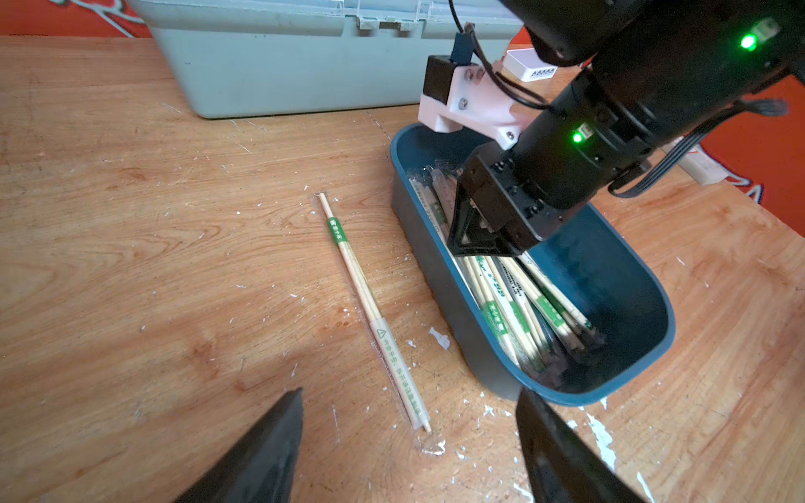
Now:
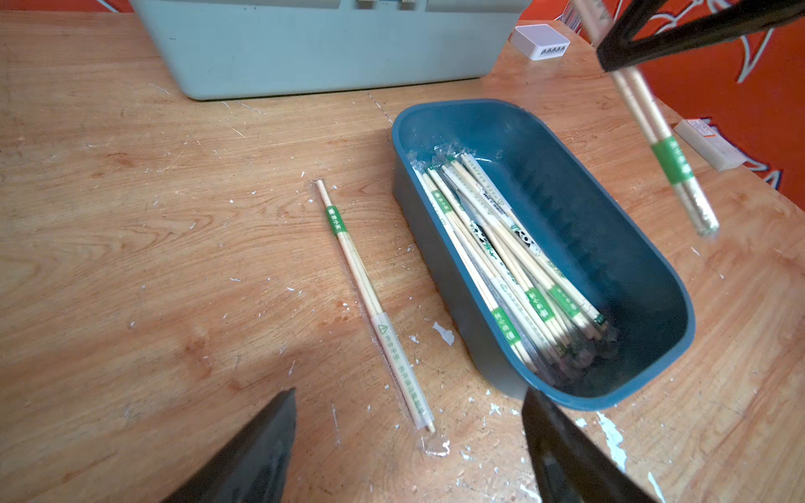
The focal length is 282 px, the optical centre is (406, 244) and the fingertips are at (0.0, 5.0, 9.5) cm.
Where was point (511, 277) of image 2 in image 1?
[503, 284]
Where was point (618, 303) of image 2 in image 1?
[605, 309]
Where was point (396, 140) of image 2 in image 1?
[394, 156]
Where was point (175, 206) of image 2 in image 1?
[185, 217]
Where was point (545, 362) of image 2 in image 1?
[536, 362]
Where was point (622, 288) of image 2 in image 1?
[610, 294]
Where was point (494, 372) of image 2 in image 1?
[487, 375]
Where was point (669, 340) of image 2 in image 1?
[651, 341]
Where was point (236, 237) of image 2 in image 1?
[242, 246]
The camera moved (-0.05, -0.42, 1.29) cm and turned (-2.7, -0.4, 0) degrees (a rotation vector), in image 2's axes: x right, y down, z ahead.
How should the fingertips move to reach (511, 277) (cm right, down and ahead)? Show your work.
Match in image 1: (503, 284)
Lens distortion: small
Without the rotation = (503, 284) rotated by (2.7, 0.4, 0) degrees = (505, 271)
Shift in x = 505 - 511 = -6 px, too small to triangulate
Estimated depth: about 24.0 cm
Right of the camera: about 9.0 cm
Down from the camera: about 2.6 cm
From the fingertips = (right, down, depth) - fingertips = (9.0, 2.6, 24.0) - (0.0, 5.0, 9.5) = (9.0, -2.4, 14.5) cm
Between the fingers? no
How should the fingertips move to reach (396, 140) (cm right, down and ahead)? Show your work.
Match in image 1: (394, 156)
Lens distortion: small
Without the rotation = (394, 156) rotated by (2.7, 0.4, 0) degrees = (396, 141)
Shift in y = 141 - 140 = 1 px, too small to triangulate
Estimated depth: about 22.0 cm
Right of the camera: about -0.8 cm
Down from the camera: about -7.6 cm
From the fingertips = (right, down, depth) - fingertips = (-0.8, -7.6, 22.0) - (0.0, 5.0, 9.5) = (-0.8, -12.6, 12.5) cm
Between the fingers? no
